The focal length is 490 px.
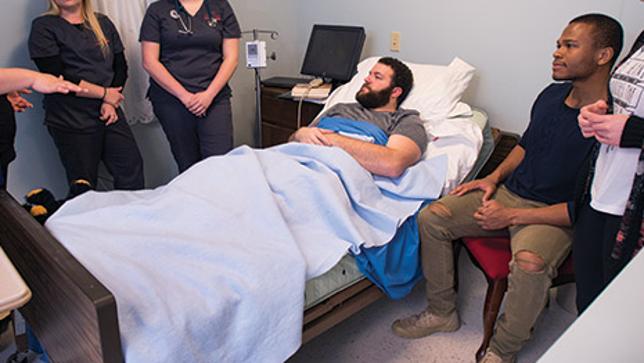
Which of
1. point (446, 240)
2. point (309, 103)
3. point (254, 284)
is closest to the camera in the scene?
point (254, 284)

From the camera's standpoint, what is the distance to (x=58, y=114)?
222 cm

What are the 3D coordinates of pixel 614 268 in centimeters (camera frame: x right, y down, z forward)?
(72, 21, 130)

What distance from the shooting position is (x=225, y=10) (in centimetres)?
250

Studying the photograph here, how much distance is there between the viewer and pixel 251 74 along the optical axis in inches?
131

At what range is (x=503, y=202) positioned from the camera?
1894 millimetres

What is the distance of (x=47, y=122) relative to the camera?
2.25 meters

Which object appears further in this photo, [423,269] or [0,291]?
[423,269]

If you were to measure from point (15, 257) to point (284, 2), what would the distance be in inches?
101

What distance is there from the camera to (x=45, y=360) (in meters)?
1.73

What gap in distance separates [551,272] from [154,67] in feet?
6.38

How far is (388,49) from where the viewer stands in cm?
296

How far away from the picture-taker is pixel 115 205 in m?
1.43

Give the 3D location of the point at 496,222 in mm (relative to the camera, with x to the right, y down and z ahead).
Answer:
(604, 138, 1775)

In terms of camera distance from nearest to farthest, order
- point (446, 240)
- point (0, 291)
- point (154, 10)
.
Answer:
point (0, 291), point (446, 240), point (154, 10)

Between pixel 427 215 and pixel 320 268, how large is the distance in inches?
22.2

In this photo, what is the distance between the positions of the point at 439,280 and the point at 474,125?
779 mm

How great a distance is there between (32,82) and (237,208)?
2.27 ft

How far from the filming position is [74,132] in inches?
89.1

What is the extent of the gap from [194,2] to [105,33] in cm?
47

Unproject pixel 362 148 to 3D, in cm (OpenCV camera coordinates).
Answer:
(15, -13, 186)

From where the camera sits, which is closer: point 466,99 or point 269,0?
point 466,99

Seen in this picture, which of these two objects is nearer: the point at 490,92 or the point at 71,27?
the point at 71,27
